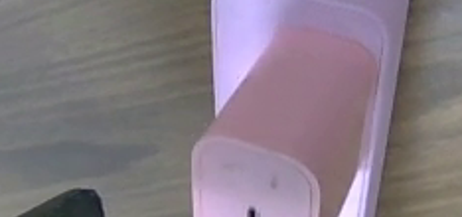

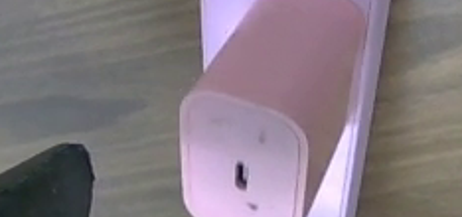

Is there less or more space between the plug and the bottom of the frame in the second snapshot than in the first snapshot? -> More
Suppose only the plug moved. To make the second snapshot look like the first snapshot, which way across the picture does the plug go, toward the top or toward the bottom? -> Toward the bottom
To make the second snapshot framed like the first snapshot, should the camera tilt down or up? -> Up
